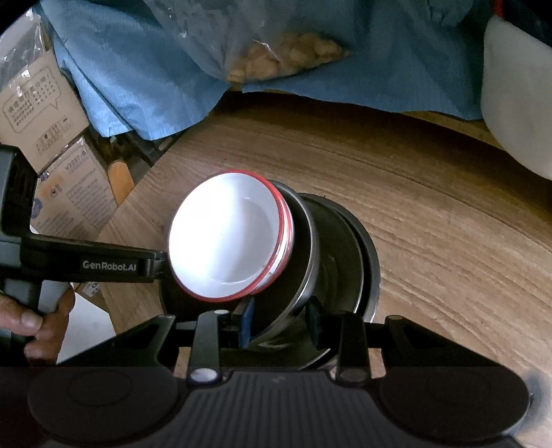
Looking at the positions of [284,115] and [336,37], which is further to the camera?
[284,115]

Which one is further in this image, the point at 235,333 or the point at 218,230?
the point at 218,230

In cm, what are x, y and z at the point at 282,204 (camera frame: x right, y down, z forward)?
(0.2, -1.6, 13.0)

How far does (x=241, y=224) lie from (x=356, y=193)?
137 millimetres

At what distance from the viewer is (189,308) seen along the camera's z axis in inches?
5.87

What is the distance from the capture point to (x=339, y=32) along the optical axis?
0.22 m

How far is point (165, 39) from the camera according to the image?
269 mm

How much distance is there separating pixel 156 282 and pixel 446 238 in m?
0.31

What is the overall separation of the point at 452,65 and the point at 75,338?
1.46 m

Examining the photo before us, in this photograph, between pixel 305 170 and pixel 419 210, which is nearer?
pixel 419 210

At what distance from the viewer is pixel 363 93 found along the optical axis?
0.684 feet

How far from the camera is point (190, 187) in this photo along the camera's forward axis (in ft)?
1.11

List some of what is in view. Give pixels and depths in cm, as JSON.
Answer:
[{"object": "dark metal bowl", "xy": [303, 248], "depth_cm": 13.0}, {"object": "larger steel bowl", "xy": [371, 262], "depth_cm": 17.0}]

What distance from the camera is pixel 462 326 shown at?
0.485 feet

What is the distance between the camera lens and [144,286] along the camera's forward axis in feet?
0.93

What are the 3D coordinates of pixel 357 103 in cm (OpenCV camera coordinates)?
(7.4, -12.5, 21.0)

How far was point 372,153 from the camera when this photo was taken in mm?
254

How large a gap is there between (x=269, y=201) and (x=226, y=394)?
103mm
